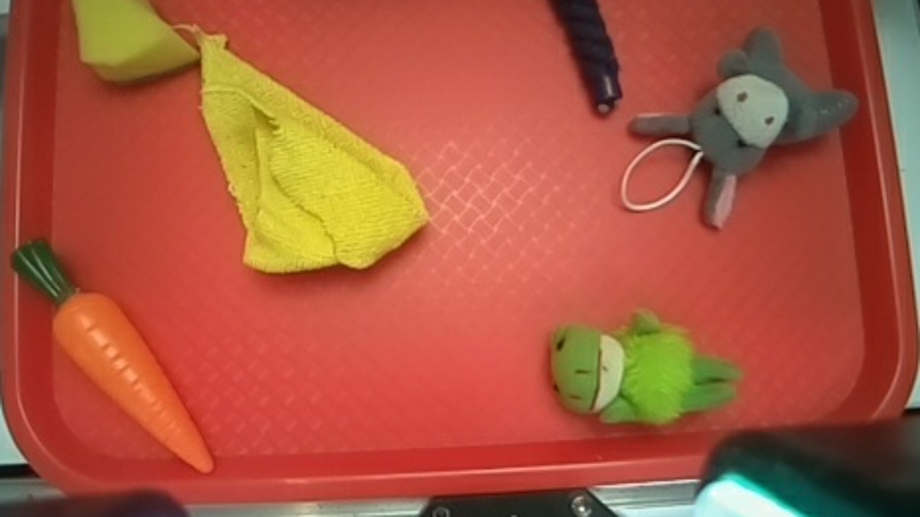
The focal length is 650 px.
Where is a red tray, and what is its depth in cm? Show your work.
Location: (457, 409)
Opposite edges: (2, 194), (893, 145)
Span in pixels = sqrt((893 - 2)**2 + (194 - 145)**2) = 892 px
Physical span ~ 41.7 cm
Distance from the camera = focal length * physical span / span in pixels = 650 * 41.7 / 892 = 30.4 cm
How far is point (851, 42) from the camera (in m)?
0.303
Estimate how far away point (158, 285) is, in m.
0.299
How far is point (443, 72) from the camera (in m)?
0.311
